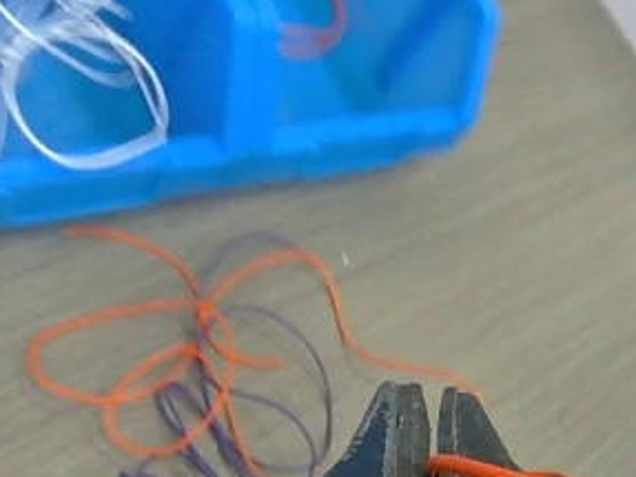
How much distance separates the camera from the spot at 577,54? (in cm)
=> 69.2 centimeters.
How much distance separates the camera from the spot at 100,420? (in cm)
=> 40.7 centimeters.
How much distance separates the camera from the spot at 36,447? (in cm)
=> 39.0 centimeters.
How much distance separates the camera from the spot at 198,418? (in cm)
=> 42.4 centimeters.
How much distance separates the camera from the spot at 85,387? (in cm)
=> 41.2 centimeters.
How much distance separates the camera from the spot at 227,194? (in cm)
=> 49.4 centimeters.
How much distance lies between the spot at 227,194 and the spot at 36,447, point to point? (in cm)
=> 17.0 centimeters.
